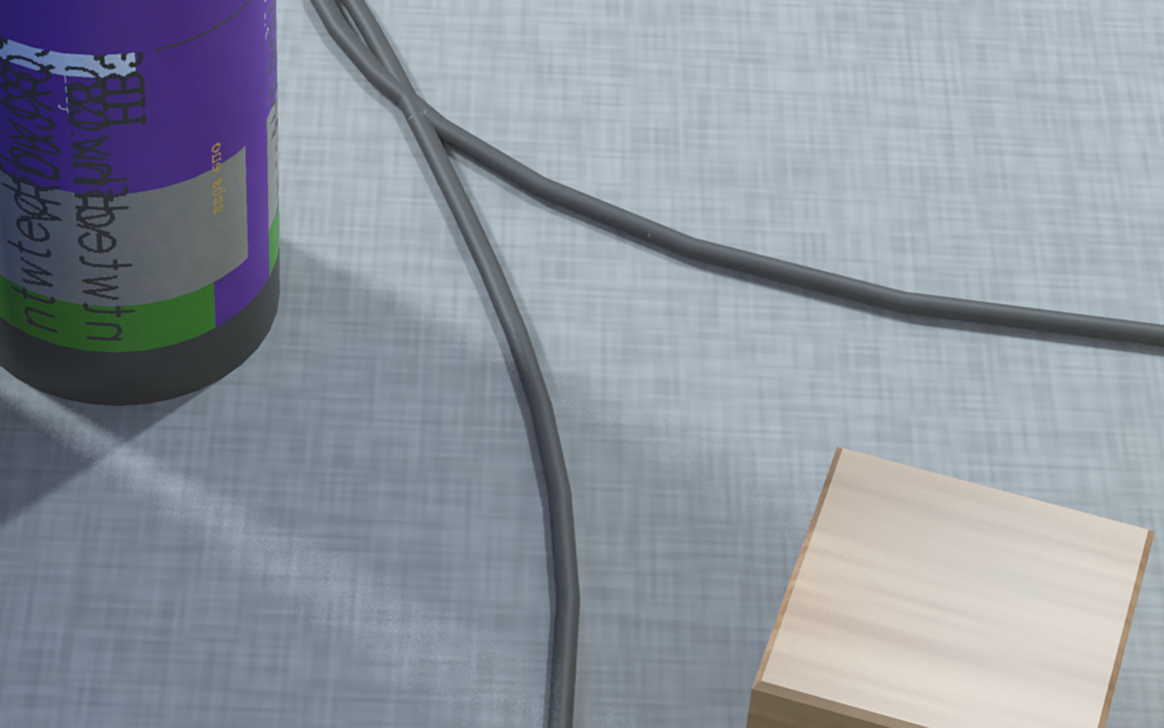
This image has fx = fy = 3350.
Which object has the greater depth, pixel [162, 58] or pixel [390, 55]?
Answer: Pixel [390, 55]
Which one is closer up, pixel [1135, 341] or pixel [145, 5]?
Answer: Pixel [145, 5]
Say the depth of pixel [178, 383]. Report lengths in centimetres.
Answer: Approximately 63.9 cm
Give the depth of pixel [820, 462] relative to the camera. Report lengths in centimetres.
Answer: Approximately 63.9 cm
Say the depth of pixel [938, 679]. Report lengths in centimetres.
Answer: Approximately 53.4 cm
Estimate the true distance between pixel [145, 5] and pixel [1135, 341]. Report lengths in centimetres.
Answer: Approximately 21.4 cm
